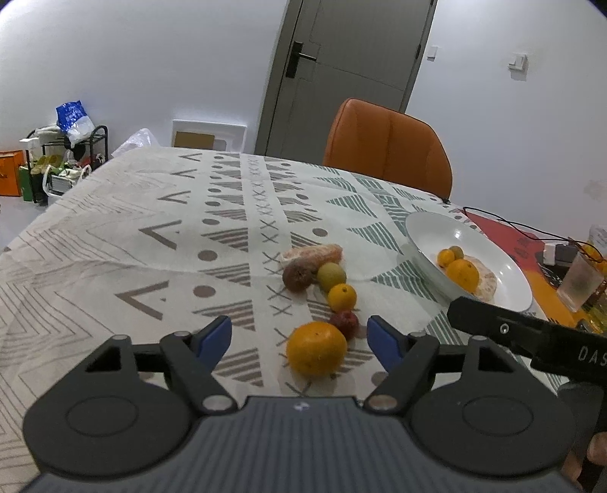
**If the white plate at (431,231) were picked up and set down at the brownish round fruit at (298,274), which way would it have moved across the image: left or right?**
left

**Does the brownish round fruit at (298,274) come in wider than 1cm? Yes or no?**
yes

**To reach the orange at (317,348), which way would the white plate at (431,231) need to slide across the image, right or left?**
left

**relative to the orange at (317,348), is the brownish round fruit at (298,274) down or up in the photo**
up

